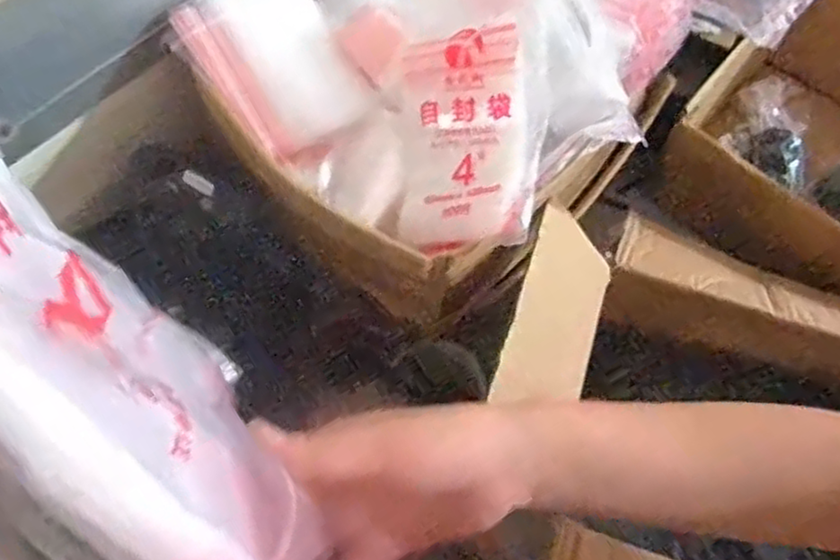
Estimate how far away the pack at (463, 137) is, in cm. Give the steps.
Edges: (466, 28), (464, 247)
True size ≈ 14.9 cm
Size in pixels = √((466 − 464)² + (247 − 28)²) = 219 px
Focal length ≈ 690 px
Distance from the camera = focal length × true size / size in pixels = 690 × 14.9 / 219 = 46.9 cm
